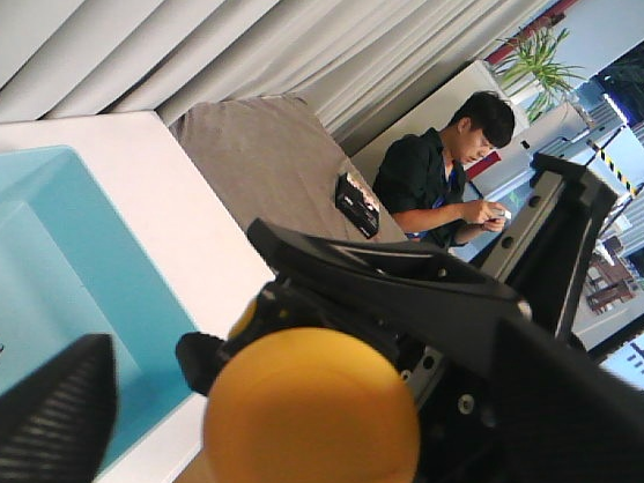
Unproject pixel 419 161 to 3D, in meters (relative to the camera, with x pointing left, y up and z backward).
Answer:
(-0.368, 0.305, -2.140)

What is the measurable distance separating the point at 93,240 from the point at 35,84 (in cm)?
20.0

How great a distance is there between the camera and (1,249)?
624 mm

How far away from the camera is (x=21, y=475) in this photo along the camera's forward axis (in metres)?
0.075

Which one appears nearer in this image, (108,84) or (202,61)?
(108,84)

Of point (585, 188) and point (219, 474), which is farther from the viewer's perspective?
point (585, 188)

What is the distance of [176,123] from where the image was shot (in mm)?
1052

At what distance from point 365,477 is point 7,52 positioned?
60.9 cm

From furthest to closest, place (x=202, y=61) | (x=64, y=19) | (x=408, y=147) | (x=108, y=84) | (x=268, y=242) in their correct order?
(x=408, y=147)
(x=202, y=61)
(x=108, y=84)
(x=64, y=19)
(x=268, y=242)

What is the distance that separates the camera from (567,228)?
0.558 ft

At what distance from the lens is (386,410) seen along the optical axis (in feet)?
0.311

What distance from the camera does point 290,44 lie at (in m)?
1.155

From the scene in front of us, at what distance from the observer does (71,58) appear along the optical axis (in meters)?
0.653

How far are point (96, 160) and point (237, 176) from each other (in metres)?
0.348

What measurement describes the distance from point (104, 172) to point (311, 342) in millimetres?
782

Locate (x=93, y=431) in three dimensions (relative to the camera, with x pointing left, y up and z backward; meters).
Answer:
(0.038, -0.031, -0.095)

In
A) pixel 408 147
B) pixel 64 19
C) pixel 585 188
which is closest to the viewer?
pixel 585 188

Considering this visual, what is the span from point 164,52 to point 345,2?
514 millimetres

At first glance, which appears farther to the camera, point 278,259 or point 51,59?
point 51,59

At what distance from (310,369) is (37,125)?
0.777 metres

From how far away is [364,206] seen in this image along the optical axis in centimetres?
160.6

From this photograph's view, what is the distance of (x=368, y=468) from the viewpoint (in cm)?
9.1

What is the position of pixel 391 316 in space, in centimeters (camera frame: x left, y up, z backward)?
(-1.6, -1.8, -13.6)
